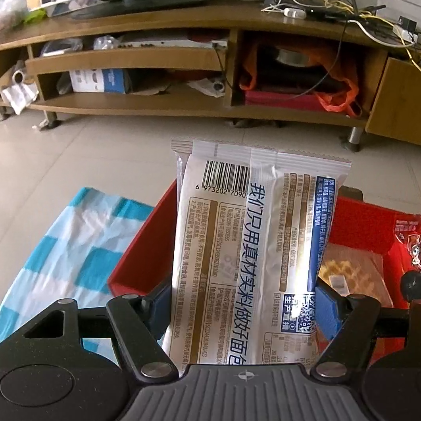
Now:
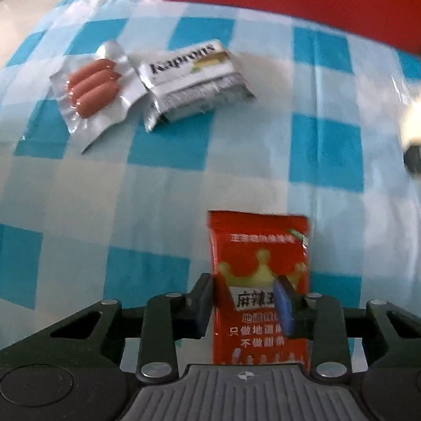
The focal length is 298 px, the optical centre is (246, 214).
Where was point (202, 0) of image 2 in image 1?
hidden
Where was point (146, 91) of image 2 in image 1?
out of view
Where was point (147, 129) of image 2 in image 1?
out of view
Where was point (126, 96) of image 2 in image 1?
out of view
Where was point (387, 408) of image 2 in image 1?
on the gripper
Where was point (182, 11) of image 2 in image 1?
hidden
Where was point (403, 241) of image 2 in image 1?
out of view
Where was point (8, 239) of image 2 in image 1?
out of view
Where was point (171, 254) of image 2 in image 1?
out of view
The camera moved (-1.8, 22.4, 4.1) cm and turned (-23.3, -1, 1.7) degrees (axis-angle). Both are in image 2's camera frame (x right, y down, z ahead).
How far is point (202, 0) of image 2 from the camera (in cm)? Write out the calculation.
Same point in image 1: hidden, so can't triangulate
Depth ≈ 24.5 cm
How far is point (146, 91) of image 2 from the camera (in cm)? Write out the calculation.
Same point in image 1: out of view, so can't triangulate
Depth ≈ 18.8 cm
